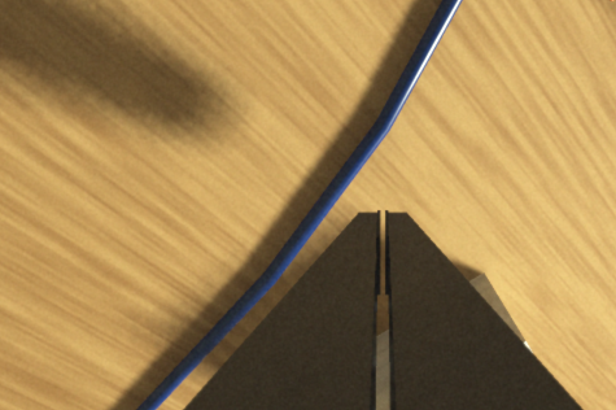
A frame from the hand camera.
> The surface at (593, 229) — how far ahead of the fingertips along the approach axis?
5cm.
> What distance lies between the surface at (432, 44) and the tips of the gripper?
5cm.
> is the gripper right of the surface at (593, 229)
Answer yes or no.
No.
